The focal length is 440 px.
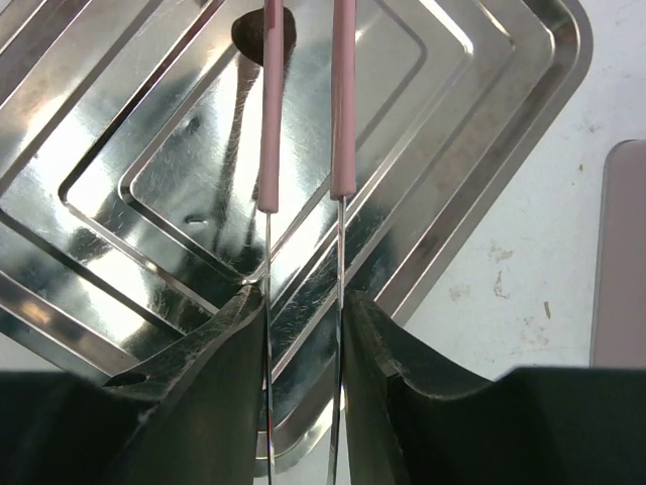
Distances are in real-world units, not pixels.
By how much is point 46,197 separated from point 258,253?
11.2 cm

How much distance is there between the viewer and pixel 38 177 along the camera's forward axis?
0.216 m

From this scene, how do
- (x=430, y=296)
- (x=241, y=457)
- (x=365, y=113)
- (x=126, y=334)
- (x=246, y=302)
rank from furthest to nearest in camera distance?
(x=430, y=296) → (x=365, y=113) → (x=126, y=334) → (x=246, y=302) → (x=241, y=457)

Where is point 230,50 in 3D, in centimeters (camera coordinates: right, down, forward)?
(-5.0, -10.3, 23.3)

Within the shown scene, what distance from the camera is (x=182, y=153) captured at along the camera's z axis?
23.2 cm

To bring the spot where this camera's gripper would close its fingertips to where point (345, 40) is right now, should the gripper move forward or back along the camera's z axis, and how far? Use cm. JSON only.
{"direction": "back", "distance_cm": 2.1}

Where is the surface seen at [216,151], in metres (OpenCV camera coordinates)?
(-0.058, -0.050, 0.236)

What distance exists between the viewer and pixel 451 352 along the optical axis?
28.2 centimetres

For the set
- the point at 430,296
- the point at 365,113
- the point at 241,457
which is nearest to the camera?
the point at 241,457

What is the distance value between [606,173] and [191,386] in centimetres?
32.3

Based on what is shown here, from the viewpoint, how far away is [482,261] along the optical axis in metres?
0.282

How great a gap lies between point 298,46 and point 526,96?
14.8 centimetres

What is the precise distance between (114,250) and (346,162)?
0.513 ft

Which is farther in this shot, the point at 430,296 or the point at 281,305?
the point at 430,296

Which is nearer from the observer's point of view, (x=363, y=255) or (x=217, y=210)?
(x=217, y=210)

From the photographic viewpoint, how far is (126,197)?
0.227 metres

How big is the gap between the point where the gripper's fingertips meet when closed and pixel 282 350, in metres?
0.116

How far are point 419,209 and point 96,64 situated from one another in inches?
7.64

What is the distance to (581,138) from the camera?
0.961ft

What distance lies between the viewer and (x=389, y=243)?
0.265 m

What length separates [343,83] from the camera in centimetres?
12.7

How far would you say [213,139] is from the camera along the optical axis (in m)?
0.235

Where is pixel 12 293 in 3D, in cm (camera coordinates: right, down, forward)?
(-15.6, 2.6, 21.4)

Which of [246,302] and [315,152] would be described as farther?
[315,152]

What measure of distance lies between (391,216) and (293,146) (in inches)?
2.81

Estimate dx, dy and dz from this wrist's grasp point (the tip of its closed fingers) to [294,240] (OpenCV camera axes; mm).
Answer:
(-10, -19, 102)

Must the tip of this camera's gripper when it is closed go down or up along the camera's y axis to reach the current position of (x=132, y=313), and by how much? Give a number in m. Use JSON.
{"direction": "down", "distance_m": 0.020}
